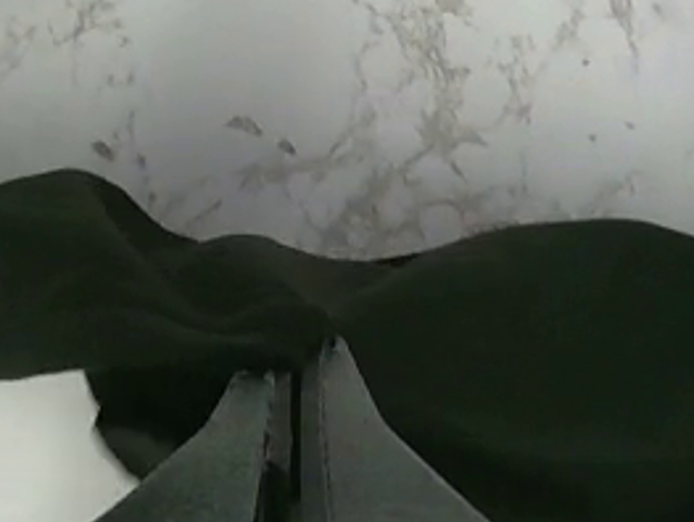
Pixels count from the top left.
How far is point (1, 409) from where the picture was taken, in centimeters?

41 centimetres.

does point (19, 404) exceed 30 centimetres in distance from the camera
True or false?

True.

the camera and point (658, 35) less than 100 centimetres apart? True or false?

True.

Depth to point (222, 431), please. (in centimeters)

11 centimetres.

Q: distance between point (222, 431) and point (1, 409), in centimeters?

33 centimetres.

